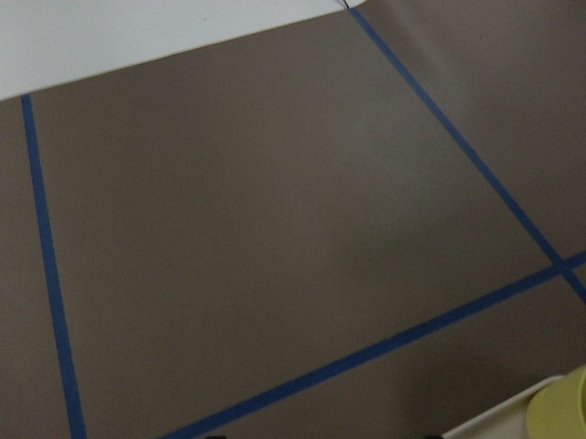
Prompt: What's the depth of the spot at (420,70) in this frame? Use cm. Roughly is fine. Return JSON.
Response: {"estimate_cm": 48}

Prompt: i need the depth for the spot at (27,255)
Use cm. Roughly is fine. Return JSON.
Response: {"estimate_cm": 37}

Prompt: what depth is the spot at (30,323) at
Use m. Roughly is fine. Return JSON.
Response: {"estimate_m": 0.34}

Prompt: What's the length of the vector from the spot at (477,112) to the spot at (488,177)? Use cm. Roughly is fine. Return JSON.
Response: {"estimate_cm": 8}

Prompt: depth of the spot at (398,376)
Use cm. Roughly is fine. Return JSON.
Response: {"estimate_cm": 32}

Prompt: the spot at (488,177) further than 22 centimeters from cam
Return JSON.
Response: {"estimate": true}

